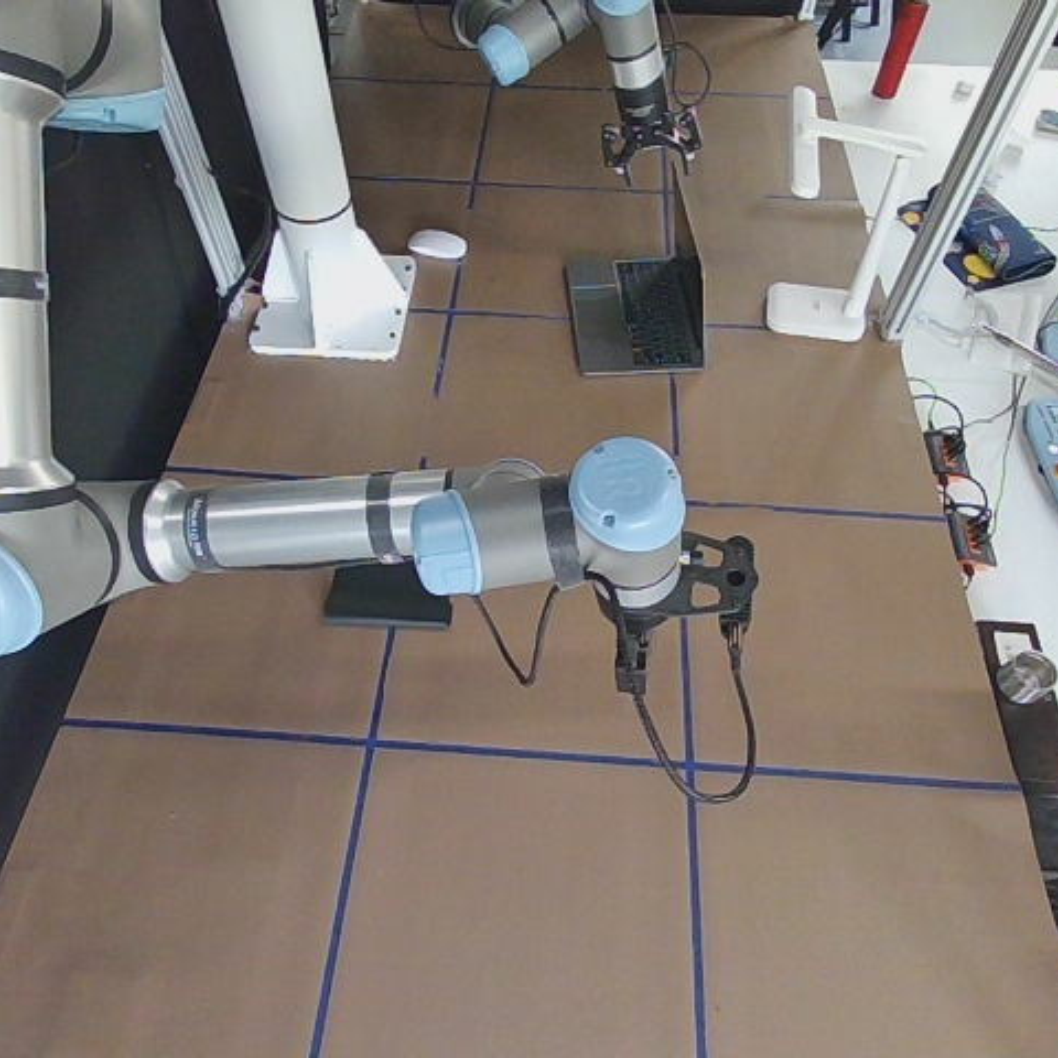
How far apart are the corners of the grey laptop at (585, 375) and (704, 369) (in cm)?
20.5
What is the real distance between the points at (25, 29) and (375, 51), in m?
1.738
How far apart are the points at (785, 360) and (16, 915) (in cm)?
134.6
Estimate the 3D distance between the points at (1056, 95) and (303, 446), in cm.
217.9
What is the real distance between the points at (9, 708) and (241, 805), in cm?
37.4
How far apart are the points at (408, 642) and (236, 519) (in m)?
0.437
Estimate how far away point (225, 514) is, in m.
0.711
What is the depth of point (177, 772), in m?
1.003
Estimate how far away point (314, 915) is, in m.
0.911
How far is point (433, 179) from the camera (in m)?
1.721
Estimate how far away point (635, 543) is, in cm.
54.7
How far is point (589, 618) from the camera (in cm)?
112.4
